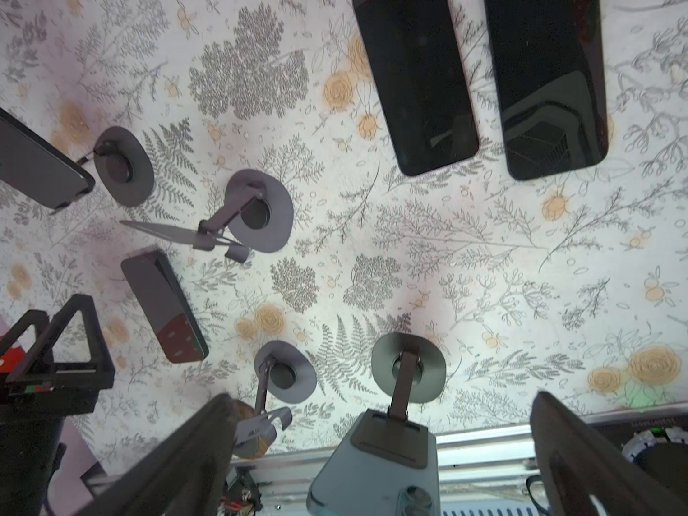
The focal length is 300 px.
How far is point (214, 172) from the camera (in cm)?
33.0
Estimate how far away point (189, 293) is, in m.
0.389
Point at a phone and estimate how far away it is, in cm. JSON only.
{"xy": [399, 3], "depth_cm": 23.6}
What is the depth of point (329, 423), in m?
0.391
